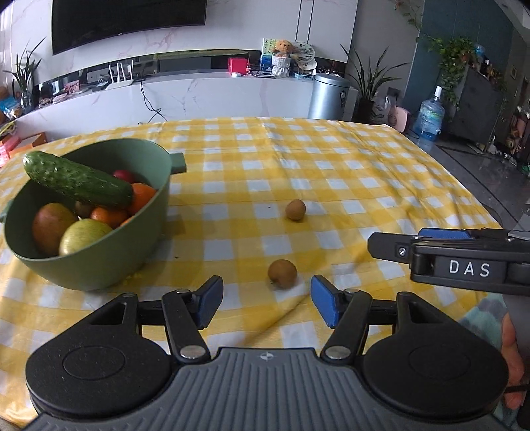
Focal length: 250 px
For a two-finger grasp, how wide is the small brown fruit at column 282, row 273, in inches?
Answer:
1.1 inches
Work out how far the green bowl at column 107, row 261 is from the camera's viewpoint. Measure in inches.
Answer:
6.3 inches
